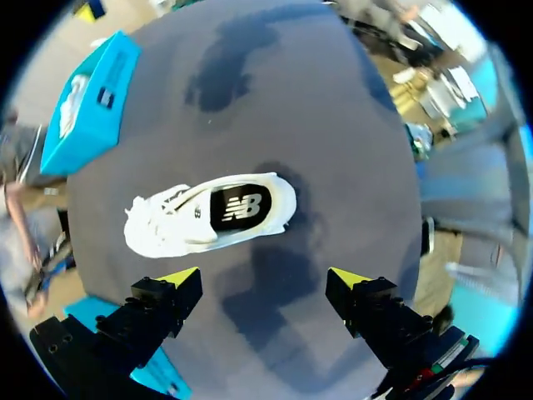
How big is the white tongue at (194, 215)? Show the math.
Real size: about 4.9 cm
Endpoints: (192, 198), (199, 242)
Size in pixels = sqrt((199 - 192)^2 + (242 - 198)^2) = 45 px
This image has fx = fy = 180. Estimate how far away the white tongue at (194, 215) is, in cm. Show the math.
Depth = focal length * real size / size in pixels = 180 * 4.9 / 45 = 19.6 cm
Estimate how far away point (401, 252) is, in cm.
26.7
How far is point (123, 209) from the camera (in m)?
0.284
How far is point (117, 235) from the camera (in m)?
0.284
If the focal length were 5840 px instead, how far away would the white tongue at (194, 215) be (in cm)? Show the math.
Depth = focal length * real size / size in pixels = 5840 * 4.9 / 45 = 635.9 cm
